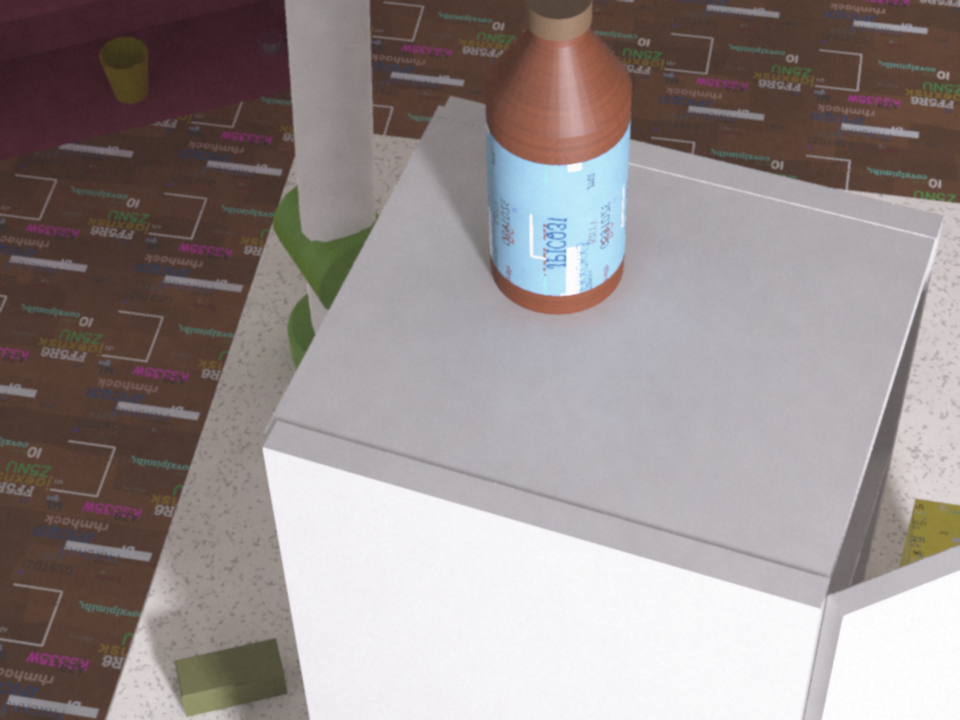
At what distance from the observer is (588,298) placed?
41.78 inches

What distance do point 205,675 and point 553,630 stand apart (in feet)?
1.849

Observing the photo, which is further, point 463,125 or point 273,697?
point 273,697

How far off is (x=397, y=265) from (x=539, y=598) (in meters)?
0.188

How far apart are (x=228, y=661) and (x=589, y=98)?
72.4cm

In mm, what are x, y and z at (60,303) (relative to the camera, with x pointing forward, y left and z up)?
(3071, 608, 82)

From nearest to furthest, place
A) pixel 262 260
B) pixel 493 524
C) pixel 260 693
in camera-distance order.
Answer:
pixel 493 524 → pixel 260 693 → pixel 262 260

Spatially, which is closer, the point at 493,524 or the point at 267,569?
the point at 493,524

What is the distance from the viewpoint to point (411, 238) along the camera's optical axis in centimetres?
110.0

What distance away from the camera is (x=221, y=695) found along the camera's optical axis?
155.2cm

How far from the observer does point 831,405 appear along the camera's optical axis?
102.6 cm

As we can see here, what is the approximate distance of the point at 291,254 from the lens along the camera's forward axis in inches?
65.76

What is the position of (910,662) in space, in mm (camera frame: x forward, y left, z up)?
(1014, -206, -145)

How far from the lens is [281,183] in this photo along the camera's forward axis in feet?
10.534

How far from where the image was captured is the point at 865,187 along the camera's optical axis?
10.422 ft

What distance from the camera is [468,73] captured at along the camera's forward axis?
131.96 inches

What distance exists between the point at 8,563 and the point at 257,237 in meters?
0.641
